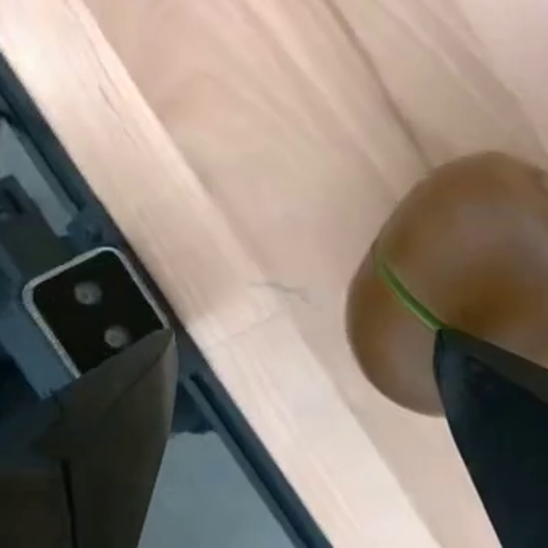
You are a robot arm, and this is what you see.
Which gripper-frame move puts the fingers right at the kiwi at (486, 282)? A rough figure will do.
4 cm right, 1 cm up and 0 cm forward
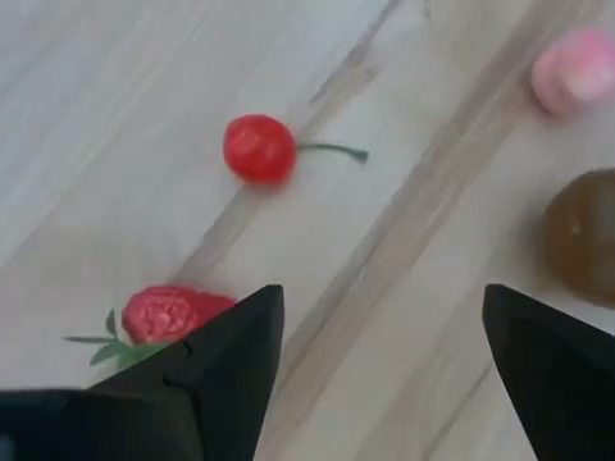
Which gripper-frame move puts the fingers right at the stem? A rough figure will do.
2 cm left, 3 cm up and 6 cm forward
